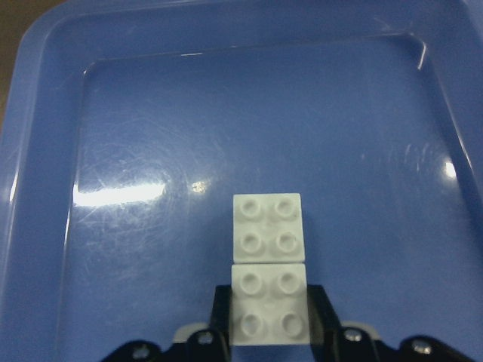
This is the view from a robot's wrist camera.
the white blocks aperture needed: 3.1 cm
range to the blue tray: 18.3 cm
distance camera to the white blocks: 16.0 cm
